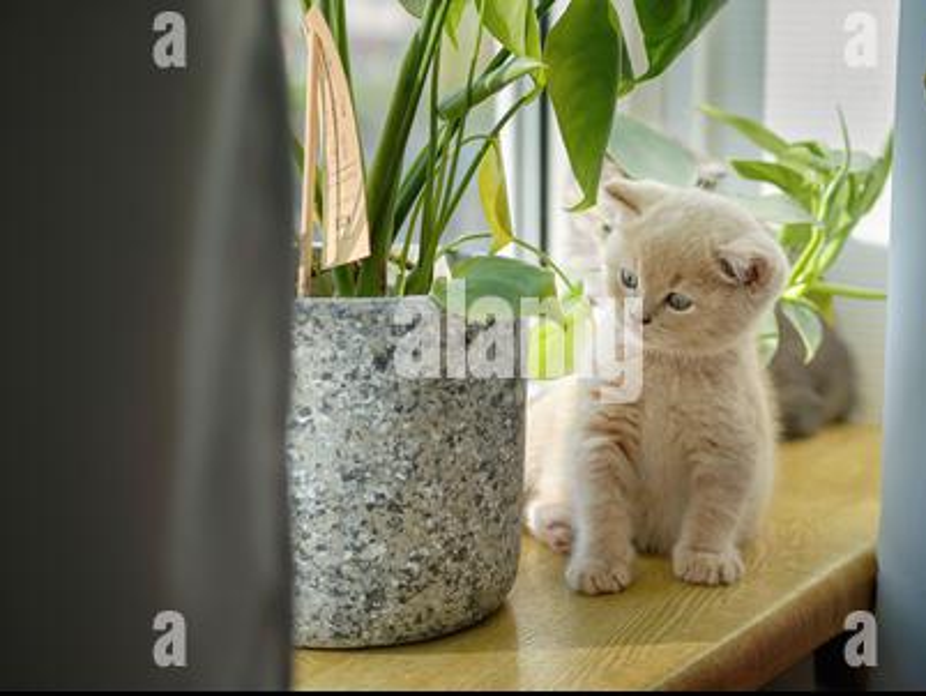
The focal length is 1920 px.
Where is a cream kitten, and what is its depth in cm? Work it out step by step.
Position in the image: (678, 411)
Endpoints: (618, 591), (715, 194)
Apparent size = sqrt((715 - 618)^2 + (591 - 194)^2) = 409 px
Actual size: about 21.1 cm
Depth = focal length * actual size / apparent size = 1920 * 21.1 / 409 = 99.1 cm
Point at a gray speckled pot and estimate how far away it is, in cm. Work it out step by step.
Position in the image: (395, 482)
Endpoints: (367, 303), (418, 639)
Apparent size = sqrt((418 - 367)^2 + (639 - 303)^2) = 340 px
Actual size: about 15.3 cm
Depth = focal length * actual size / apparent size = 1920 * 15.3 / 340 = 86.4 cm
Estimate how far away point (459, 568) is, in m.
0.885
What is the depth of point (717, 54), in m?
1.327
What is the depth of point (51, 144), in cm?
56.3
